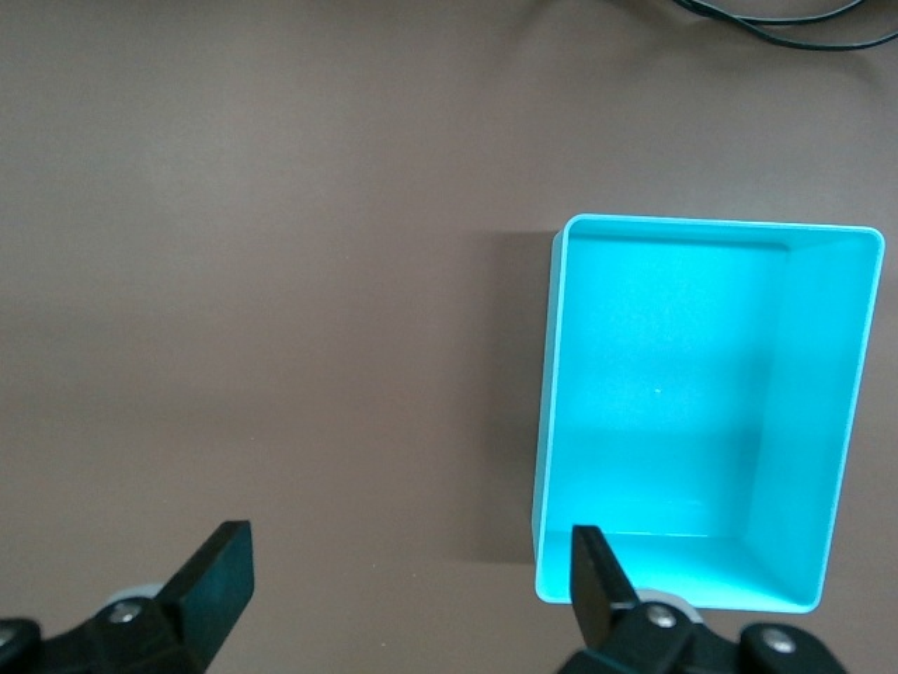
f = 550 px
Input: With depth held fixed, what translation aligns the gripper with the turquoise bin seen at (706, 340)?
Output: I'd say 25.5 centimetres right and 1.8 centimetres up.
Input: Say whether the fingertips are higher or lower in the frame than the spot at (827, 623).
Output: The fingertips are higher in the frame.
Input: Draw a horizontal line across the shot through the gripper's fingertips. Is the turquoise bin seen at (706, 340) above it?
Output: Yes.
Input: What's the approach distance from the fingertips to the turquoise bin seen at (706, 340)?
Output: About 35.2 centimetres along the axis.
